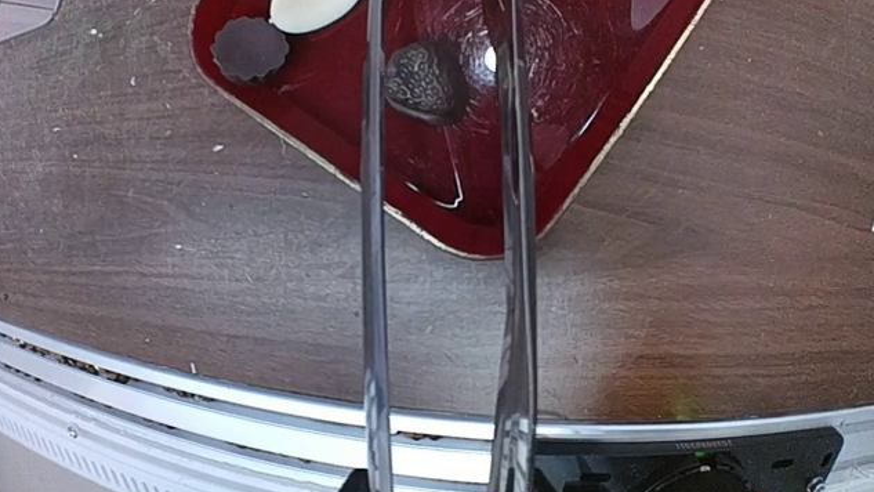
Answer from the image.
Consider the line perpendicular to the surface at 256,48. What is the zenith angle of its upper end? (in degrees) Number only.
28
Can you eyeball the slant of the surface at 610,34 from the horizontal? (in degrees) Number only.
1
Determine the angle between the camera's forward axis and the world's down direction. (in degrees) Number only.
16
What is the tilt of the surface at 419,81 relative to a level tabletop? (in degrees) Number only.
7
